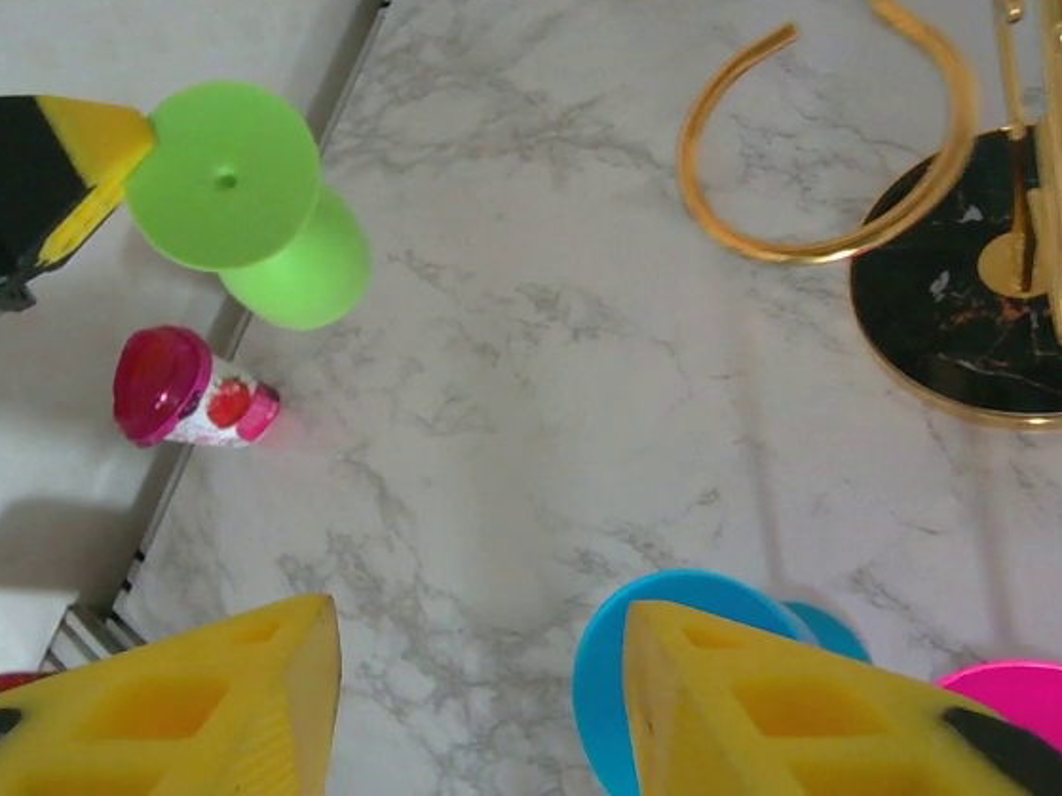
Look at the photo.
**width of the magenta cup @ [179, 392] less than 0.19 m? (yes/no)**
Yes

**To get the magenta cup over to the blue bowl @ [601, 719], would it have to move closer to the camera or farther from the camera?**
Closer

**With the blue bowl @ [601, 719] as the goal, is the required motion of the magenta cup to the left or to the right in the image?**
Right

**In the photo, compared with the magenta cup, is the blue bowl @ [601, 719] down or up?**
Down

